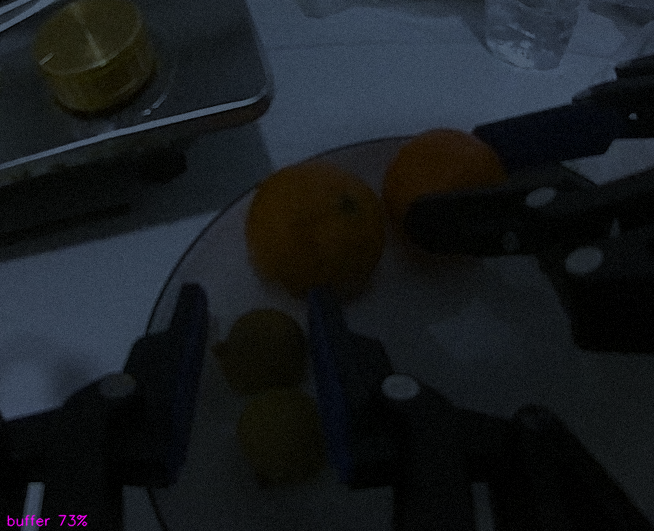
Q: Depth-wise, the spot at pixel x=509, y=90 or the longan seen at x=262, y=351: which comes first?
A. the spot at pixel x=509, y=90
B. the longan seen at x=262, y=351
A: B.
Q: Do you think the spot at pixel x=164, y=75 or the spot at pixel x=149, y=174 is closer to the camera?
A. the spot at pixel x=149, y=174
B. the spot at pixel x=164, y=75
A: B.
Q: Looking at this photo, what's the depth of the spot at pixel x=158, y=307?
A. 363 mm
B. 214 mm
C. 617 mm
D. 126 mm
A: D.
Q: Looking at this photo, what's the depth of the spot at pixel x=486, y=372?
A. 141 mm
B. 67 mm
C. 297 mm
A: A.
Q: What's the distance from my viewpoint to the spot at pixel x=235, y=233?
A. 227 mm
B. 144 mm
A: B.
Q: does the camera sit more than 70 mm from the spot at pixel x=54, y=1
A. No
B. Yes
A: B.
